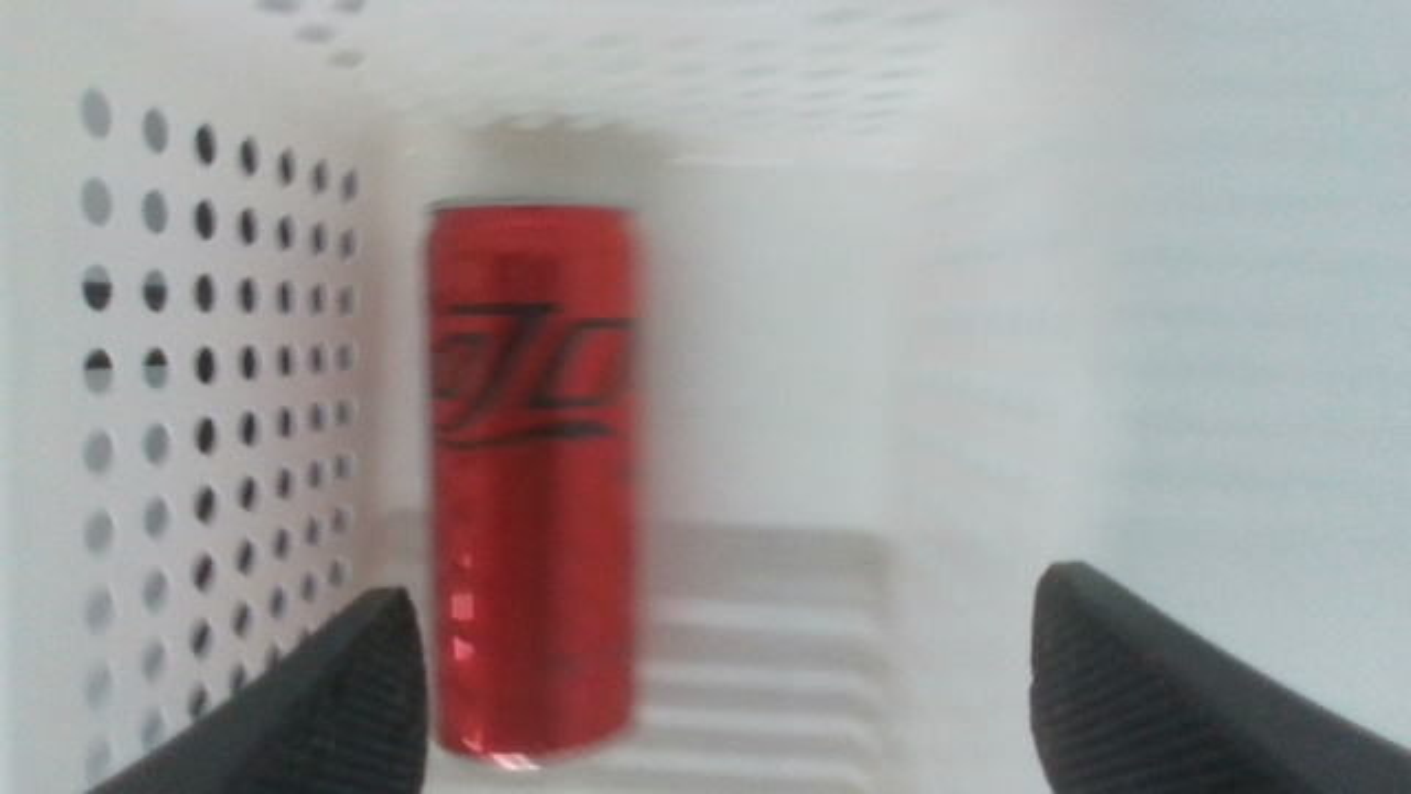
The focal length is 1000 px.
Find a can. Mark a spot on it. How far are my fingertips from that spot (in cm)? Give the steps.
Where the fingertips would meet: at (738, 656), depth ≈ 11.9 cm
Can: at (530, 462), depth ≈ 23.4 cm
Forward = object depth - fingertip depth = 23.4 - 11.9 = 11.5 cm
Right of the fingertips ≈ -4.5 cm
Down from the fingertips ≈ -1.6 cm
Total distance = √(forward² + right² + down²) = √(11.5² + (-4.5)² + (-1.6)²) = 12.5 cm
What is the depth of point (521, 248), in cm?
23.0
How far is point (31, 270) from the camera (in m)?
0.17
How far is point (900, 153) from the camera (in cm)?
29.4
